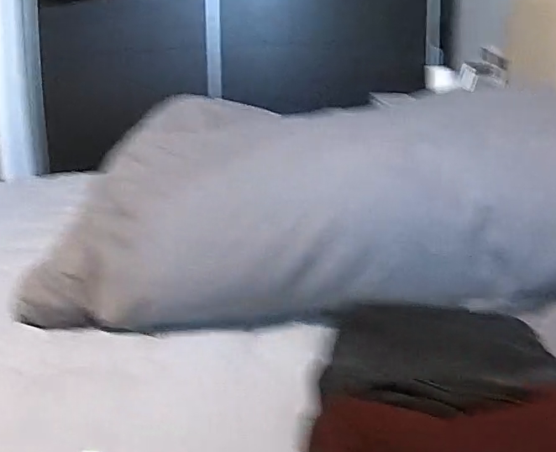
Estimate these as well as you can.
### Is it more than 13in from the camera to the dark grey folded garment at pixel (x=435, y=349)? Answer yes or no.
yes

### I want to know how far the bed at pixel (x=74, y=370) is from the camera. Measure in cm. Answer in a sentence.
From the lens, the bed at pixel (x=74, y=370) is about 70.6cm away.

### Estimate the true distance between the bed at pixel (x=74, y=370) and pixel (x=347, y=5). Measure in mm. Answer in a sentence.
From the bed at pixel (x=74, y=370) to pixel (x=347, y=5) it is 2198mm.

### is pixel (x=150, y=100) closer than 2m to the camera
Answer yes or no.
no

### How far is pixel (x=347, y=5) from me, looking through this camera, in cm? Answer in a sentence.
From the viewpoint of this photo, pixel (x=347, y=5) is 253.3cm away.

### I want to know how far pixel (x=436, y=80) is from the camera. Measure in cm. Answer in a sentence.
Pixel (x=436, y=80) is at a depth of 221.0cm.

